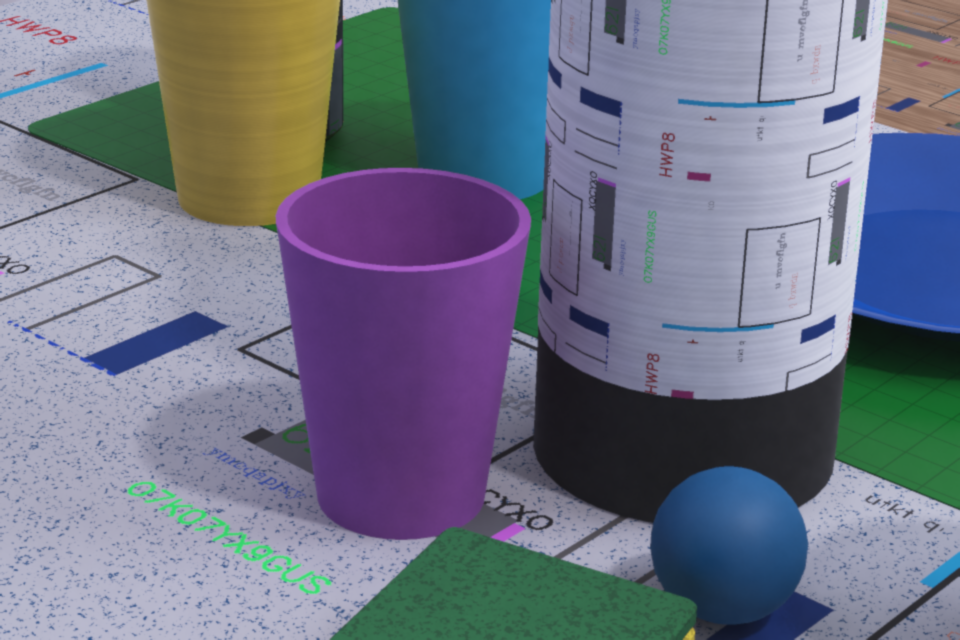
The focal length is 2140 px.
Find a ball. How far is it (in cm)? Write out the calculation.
Position in the image: (729, 544)
Opposite edges: (669, 495), (791, 594)
Span in the image = √((791 - 669)² + (594 - 495)²) = 157 px
Physical span ≈ 3.9 cm
Depth = focal length · physical span / span in the image = 2140 · 3.9 / 157 = 53.2 cm
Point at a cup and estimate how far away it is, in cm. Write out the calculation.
Position in the image: (402, 340)
Opposite edges: (298, 368), (511, 336)
Span in the image = √((511 - 298)² + (368 - 336)²) = 215 px
Physical span ≈ 5.7 cm
Depth = focal length · physical span / span in the image = 2140 · 5.7 / 215 = 56.7 cm
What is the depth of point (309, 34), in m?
0.731
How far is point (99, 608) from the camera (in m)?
0.546
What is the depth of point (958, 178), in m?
0.786
